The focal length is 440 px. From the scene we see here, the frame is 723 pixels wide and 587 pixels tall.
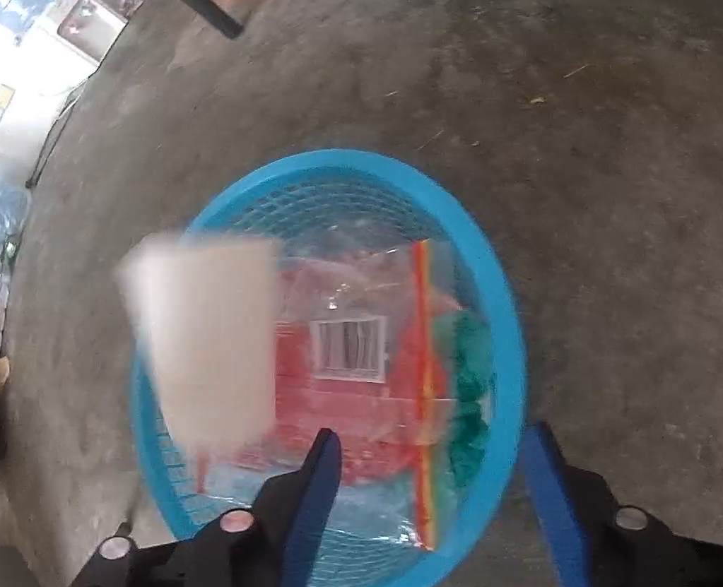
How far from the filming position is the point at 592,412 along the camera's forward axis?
0.323 meters

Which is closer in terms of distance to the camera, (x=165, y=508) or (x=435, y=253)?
(x=435, y=253)

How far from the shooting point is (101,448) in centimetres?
65.0

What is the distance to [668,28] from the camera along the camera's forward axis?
1.197 feet

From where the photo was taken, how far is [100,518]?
62.8cm

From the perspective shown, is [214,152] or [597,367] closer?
[597,367]

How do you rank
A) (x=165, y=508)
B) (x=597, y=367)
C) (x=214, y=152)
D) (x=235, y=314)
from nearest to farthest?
(x=235, y=314) < (x=165, y=508) < (x=597, y=367) < (x=214, y=152)

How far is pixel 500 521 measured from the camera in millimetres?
335

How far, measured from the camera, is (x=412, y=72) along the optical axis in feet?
1.684

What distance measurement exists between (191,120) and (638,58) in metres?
0.732

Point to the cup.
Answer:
(208,343)

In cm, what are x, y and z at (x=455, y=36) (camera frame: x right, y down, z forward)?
(11.1, -34.8, 50.0)

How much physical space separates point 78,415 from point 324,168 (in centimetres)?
79.0

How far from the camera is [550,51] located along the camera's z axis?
0.430 m

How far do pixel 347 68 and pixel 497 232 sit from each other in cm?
35.1

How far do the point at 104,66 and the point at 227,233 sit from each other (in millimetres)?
1549

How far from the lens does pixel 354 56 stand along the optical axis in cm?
57.4

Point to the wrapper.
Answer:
[358, 359]

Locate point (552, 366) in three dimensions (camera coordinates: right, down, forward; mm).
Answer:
(165, 63, 349)
